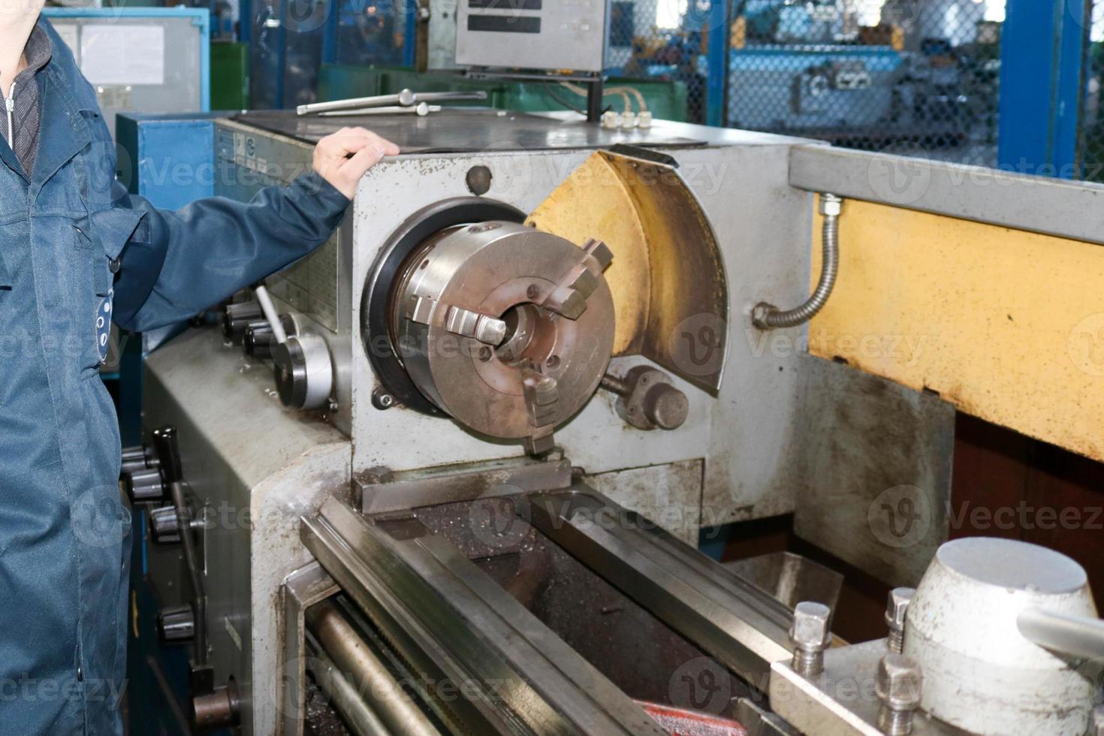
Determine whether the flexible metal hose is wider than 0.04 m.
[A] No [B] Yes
A
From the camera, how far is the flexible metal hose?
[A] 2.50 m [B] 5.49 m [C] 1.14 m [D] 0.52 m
A
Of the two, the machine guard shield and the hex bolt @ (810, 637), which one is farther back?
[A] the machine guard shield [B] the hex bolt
A
